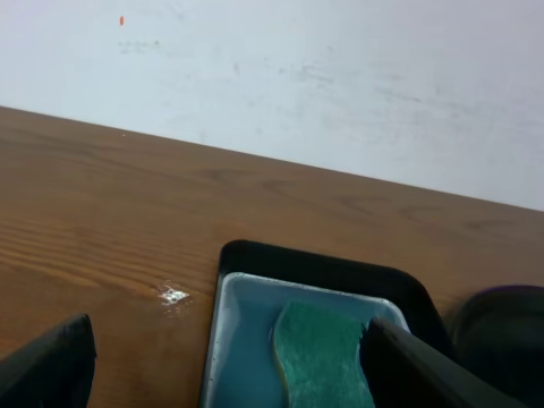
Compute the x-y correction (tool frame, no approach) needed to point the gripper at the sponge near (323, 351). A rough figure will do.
7 cm right; 14 cm down

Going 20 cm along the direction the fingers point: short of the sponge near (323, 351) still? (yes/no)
No

